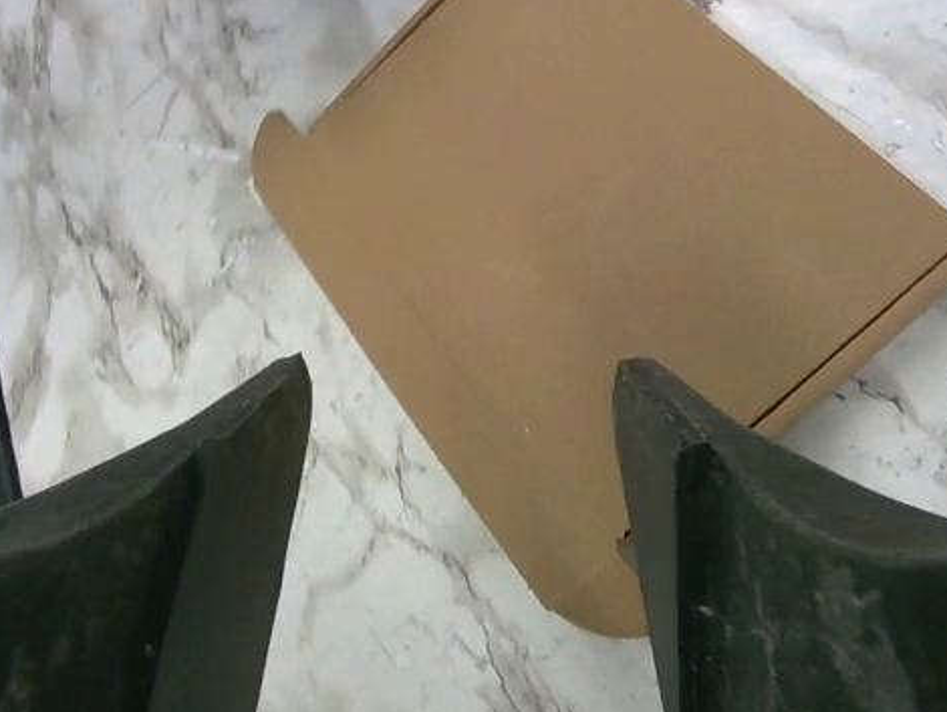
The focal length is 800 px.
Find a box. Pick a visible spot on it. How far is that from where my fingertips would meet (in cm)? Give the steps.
Where the fingertips would meet: at (461, 371), depth ≈ 14.9 cm
Box: at (563, 184), depth ≈ 26.6 cm
Ahead = object depth - fingertip depth = 26.6 - 14.9 = 11.7 cm
Right of the fingertips ≈ 2.9 cm
Down from the fingertips ≈ -4.8 cm
Straight-line distance = √(ahead² + right² + down²) = √(11.7² + 2.9² + (-4.8)²) = 13.0 cm
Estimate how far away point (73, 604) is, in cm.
6.4
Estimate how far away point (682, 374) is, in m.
0.24
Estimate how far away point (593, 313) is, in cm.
25.1
